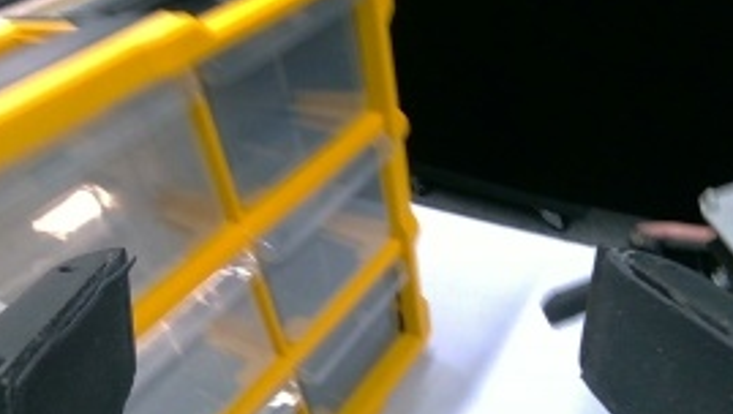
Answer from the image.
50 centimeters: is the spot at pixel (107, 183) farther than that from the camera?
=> no
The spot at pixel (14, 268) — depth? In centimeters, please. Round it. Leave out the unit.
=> 19
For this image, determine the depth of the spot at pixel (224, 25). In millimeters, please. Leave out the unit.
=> 237
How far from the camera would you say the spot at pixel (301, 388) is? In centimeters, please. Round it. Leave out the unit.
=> 35
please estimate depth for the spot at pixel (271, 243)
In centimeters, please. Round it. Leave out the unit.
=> 29
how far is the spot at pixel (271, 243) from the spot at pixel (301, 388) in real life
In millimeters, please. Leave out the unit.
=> 107
